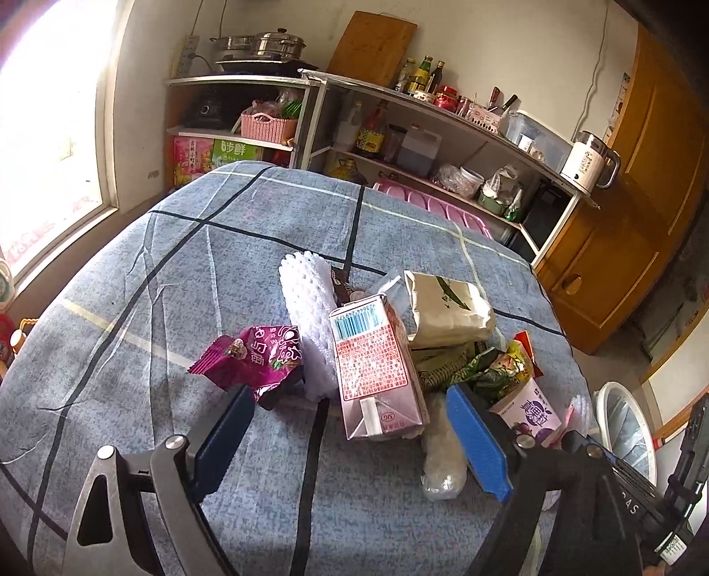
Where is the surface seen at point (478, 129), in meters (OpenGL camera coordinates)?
(0.408, 0.583, -0.664)

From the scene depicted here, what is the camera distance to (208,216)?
0.27 meters

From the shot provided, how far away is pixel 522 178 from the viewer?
41.02 inches

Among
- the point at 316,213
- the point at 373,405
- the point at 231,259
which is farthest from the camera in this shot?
the point at 316,213

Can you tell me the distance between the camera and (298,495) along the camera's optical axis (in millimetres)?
120

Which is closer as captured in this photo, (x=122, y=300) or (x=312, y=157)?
(x=122, y=300)

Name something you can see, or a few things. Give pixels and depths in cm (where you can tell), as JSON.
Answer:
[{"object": "bright window", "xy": [48, 115]}, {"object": "purple snack wrapper", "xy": [252, 359], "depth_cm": 13.2}, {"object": "pink milk carton", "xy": [377, 377], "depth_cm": 12.7}, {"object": "clear crumpled bag", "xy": [443, 451]}]

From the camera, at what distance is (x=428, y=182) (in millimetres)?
1075

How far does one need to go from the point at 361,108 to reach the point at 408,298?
45.48 inches

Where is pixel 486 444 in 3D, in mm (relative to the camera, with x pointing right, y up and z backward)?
(42, -42, -70)

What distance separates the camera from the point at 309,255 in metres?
0.20

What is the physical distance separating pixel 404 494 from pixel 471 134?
141.2cm

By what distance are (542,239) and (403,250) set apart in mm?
1044

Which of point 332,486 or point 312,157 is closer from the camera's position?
point 332,486

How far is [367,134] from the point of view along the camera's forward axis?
39.77 inches

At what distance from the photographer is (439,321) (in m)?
0.18

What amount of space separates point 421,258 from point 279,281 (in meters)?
0.18

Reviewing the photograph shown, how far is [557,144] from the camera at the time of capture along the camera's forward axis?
74.3 centimetres
